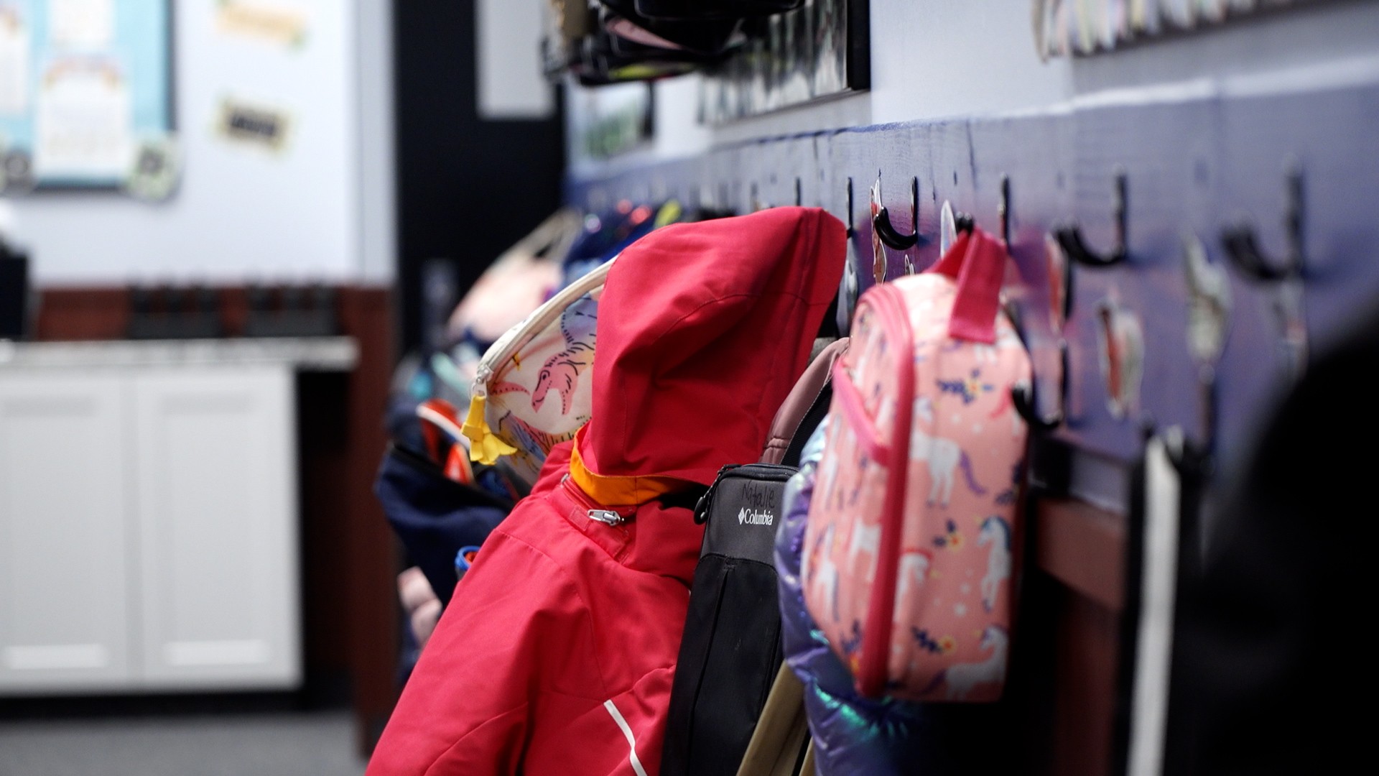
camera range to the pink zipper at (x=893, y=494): 1.37 meters
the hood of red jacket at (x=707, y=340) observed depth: 1.74 meters
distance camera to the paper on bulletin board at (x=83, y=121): 4.50 meters
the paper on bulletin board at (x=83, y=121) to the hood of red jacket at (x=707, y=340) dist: 3.07 meters
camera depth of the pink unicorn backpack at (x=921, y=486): 1.37 meters
